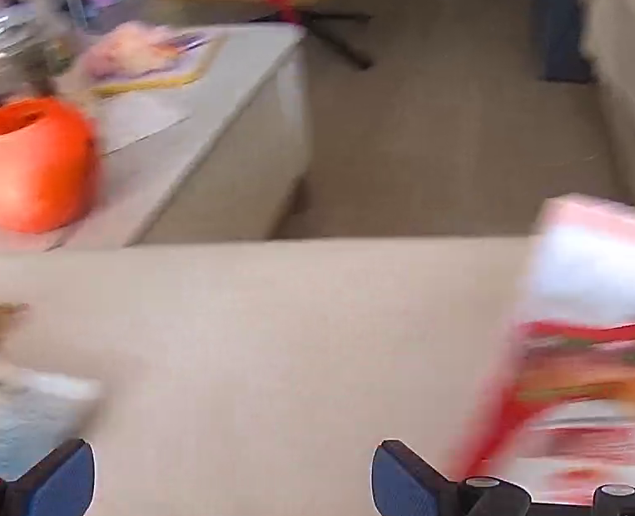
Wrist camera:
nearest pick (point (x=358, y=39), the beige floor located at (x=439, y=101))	The beige floor located at (x=439, y=101)
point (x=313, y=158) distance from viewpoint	150.5 cm
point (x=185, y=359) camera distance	31.7 cm
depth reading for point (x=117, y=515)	24.5 cm
